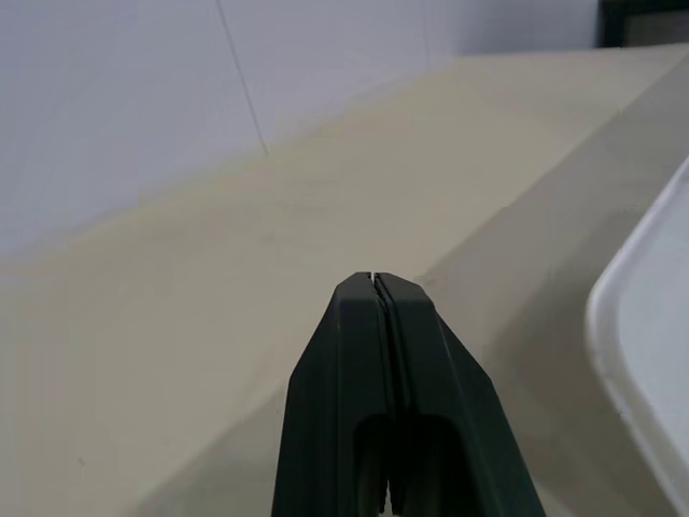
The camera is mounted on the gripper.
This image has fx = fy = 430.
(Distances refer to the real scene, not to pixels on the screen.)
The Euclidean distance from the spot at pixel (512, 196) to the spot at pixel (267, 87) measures 14.9 in.
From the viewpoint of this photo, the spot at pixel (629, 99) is 17.3 in away.
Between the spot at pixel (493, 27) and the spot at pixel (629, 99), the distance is 19.4 in.
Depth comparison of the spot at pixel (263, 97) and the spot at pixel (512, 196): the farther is the spot at pixel (263, 97).
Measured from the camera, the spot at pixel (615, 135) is 14.8 in away.
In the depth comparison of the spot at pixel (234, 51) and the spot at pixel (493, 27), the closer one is the spot at pixel (234, 51).
